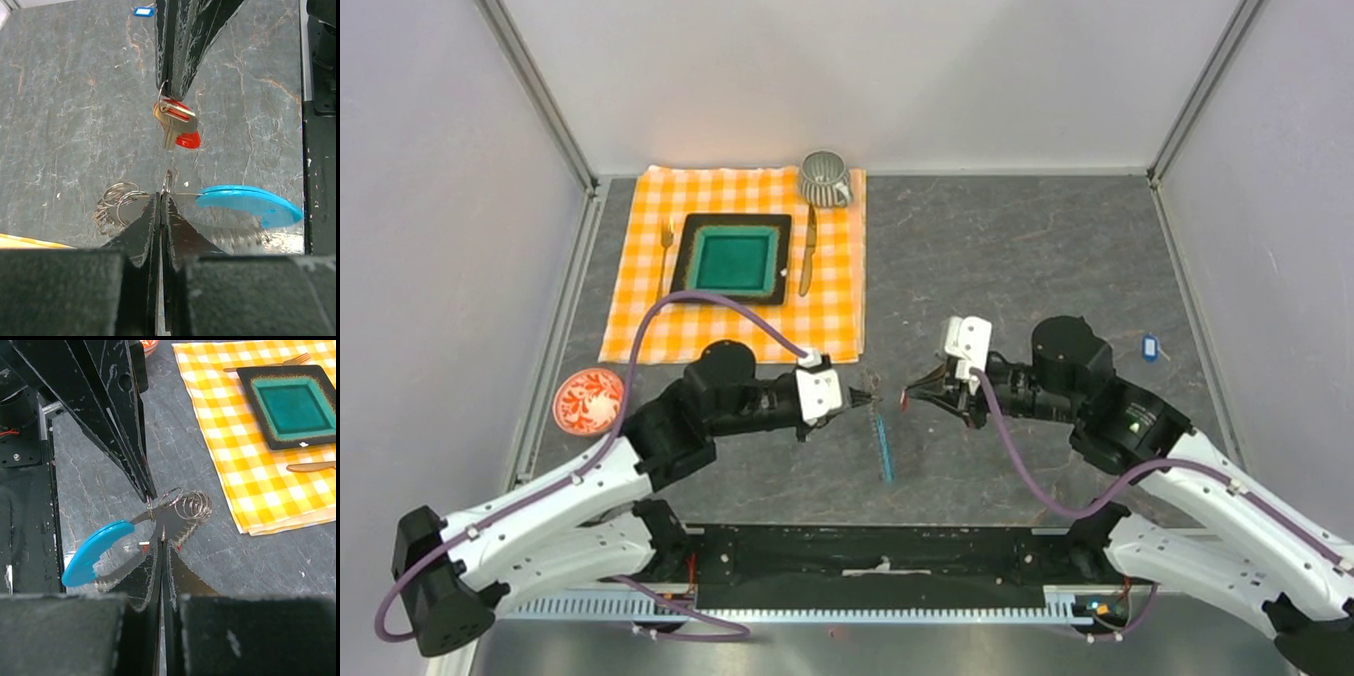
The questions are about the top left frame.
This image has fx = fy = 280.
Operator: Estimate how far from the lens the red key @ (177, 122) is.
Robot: approx. 5.8 in
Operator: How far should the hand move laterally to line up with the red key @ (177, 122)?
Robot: right: 0.3 in
